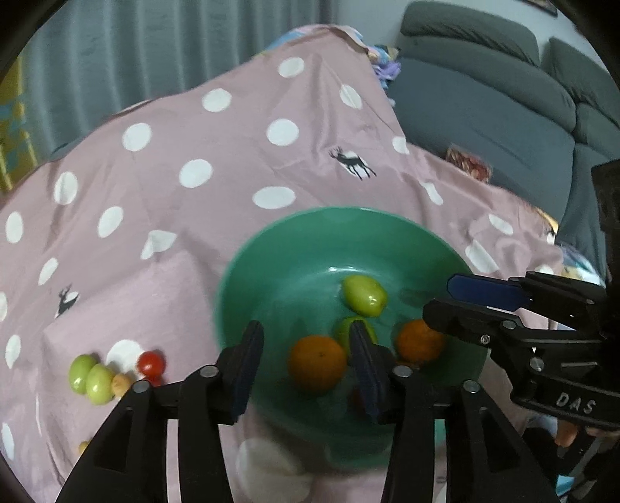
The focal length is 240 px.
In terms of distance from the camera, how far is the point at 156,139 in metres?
0.39

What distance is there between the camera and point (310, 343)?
17.4cm

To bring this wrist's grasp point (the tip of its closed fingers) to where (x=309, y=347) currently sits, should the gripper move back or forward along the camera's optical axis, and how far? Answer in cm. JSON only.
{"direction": "forward", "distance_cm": 4.0}

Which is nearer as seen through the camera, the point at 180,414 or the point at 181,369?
the point at 180,414

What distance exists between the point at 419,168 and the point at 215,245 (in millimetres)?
491

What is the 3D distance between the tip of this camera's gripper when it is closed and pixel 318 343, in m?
0.05

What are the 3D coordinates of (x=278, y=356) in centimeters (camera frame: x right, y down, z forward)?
(-2.6, 8.2, 19.8)

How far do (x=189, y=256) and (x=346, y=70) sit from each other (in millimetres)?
542

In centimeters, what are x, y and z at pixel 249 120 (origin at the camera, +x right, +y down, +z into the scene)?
(-12.9, -31.6, 44.6)

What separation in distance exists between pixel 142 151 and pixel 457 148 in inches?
28.16

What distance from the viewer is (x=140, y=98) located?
22.32 inches

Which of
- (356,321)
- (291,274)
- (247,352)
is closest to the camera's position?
(247,352)

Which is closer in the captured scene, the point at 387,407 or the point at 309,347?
the point at 387,407

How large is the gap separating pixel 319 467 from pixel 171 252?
0.906ft

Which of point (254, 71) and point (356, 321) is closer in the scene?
point (356, 321)

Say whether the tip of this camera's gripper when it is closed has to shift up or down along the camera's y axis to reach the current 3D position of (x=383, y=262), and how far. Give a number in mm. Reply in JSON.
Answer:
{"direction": "up", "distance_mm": 37}

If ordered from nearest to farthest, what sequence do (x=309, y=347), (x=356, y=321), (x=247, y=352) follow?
(x=247, y=352), (x=356, y=321), (x=309, y=347)

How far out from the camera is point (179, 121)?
1.318 ft

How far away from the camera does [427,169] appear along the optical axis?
50.5 cm

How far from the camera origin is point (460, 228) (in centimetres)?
35.8

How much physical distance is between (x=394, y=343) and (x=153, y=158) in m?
0.53

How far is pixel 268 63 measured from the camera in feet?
1.43

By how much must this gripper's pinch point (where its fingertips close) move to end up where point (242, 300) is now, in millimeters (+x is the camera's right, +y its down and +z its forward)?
(-54, -5, 60)

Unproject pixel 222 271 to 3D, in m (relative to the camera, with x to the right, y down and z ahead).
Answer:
(-0.101, 0.009, 0.269)

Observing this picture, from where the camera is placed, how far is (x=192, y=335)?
196mm

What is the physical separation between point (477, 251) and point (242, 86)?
59.3 cm

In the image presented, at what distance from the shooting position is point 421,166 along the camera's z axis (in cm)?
50.7
